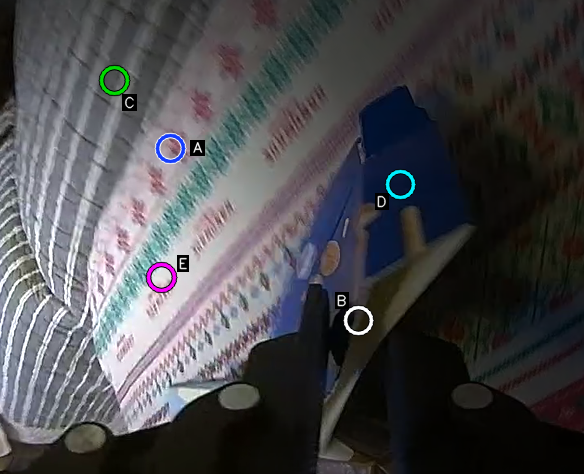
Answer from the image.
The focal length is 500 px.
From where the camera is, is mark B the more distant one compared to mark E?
no
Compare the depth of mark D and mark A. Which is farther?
mark A
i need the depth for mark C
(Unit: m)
0.269
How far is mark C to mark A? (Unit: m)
0.064
